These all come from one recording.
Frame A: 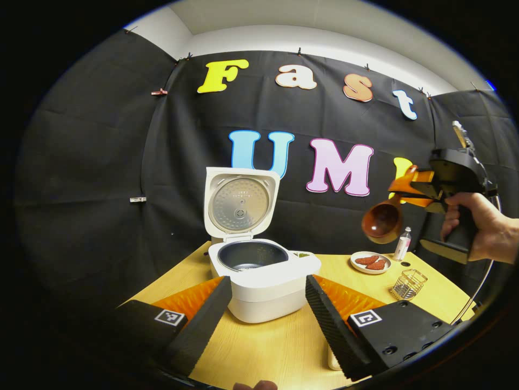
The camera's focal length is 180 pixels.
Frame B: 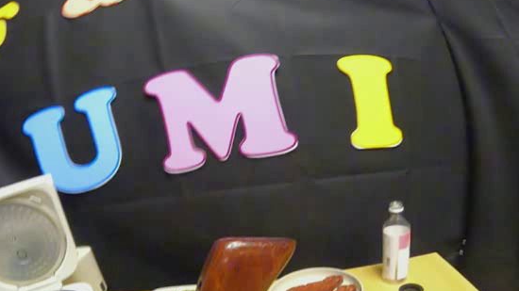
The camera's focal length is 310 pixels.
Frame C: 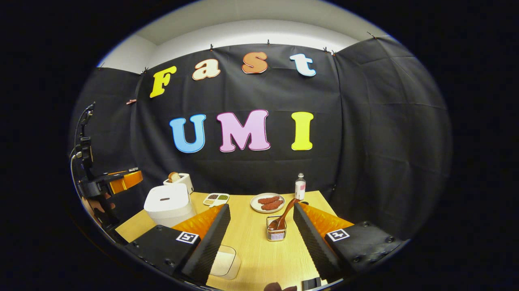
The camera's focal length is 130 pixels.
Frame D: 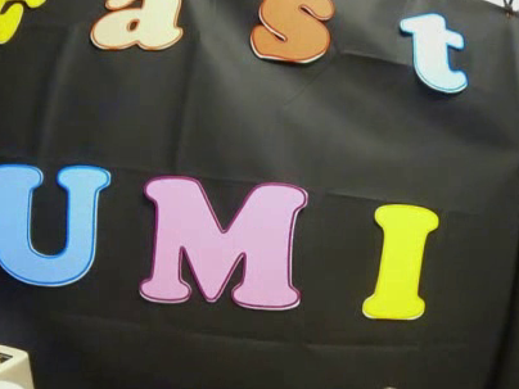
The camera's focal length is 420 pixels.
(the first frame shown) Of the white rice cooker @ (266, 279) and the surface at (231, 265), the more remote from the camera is the surface at (231, 265).
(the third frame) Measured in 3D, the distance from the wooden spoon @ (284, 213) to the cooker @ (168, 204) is 19.4in.
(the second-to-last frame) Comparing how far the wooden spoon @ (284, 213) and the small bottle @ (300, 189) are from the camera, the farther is the small bottle.
